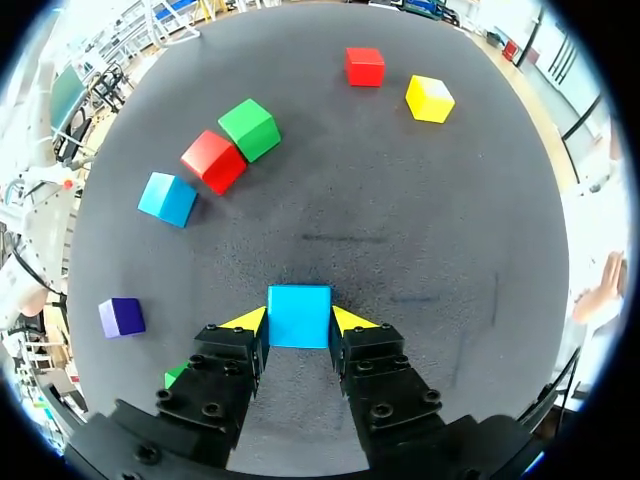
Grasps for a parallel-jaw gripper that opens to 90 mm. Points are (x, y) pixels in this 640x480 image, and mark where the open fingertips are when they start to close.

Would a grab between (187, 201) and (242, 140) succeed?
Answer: No

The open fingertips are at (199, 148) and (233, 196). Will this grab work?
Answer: Yes

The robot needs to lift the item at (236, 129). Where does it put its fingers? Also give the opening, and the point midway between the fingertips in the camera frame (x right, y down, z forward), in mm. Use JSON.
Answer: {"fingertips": [[221, 135], [252, 170]], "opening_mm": 50, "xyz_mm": [-52, -61, 143]}

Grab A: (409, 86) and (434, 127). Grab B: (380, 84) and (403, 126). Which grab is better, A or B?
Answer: A

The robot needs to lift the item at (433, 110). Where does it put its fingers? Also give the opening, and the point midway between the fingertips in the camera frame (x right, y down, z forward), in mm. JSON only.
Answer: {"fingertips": [[410, 80], [439, 137]], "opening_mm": 76, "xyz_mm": [104, -113, 140]}

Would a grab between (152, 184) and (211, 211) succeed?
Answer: Yes

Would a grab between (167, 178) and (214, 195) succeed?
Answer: No

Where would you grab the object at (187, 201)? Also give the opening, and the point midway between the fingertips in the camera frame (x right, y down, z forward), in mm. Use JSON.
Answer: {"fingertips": [[150, 232], [178, 168]], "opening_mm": 57, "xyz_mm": [-114, -26, 141]}

